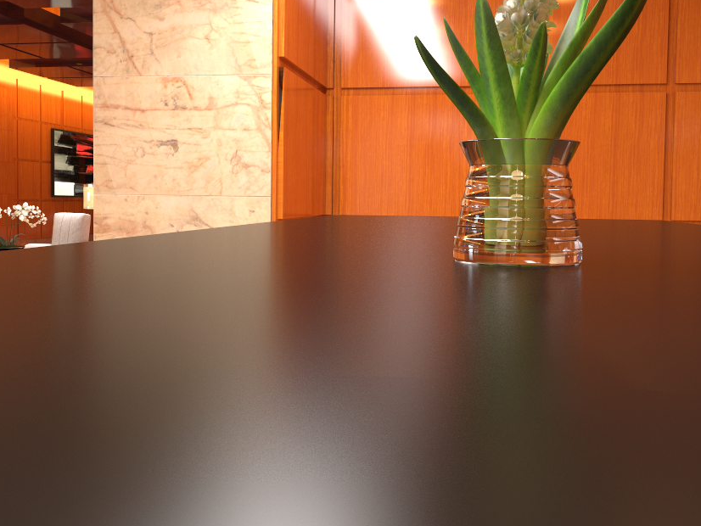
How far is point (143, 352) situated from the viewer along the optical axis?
0.82 ft

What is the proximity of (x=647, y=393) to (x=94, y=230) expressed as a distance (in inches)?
154

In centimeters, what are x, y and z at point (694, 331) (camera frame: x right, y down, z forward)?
(14, 3, 31)

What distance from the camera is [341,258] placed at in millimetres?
648

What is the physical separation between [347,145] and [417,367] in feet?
14.9

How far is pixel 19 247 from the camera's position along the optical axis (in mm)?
7668

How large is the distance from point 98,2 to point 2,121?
11437 mm

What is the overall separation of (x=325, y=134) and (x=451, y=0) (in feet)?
3.67

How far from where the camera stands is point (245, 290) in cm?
42

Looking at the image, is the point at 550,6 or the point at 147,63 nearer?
the point at 550,6

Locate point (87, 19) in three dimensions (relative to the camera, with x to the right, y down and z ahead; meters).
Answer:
(-3.18, -2.94, 8.96)

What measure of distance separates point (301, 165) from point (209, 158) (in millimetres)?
577

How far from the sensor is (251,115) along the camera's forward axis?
3658mm

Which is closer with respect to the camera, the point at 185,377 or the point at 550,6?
the point at 185,377

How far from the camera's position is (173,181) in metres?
3.75

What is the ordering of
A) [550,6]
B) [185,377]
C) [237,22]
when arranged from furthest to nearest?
[237,22]
[550,6]
[185,377]

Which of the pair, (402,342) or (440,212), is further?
(440,212)

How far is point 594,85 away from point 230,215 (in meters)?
2.33

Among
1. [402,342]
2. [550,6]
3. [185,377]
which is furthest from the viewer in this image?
[550,6]

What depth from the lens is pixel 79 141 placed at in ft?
54.9

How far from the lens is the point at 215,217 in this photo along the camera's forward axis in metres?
3.73

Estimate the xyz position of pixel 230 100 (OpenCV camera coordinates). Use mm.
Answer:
(-591, -800, 3668)

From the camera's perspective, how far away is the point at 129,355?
0.25 metres
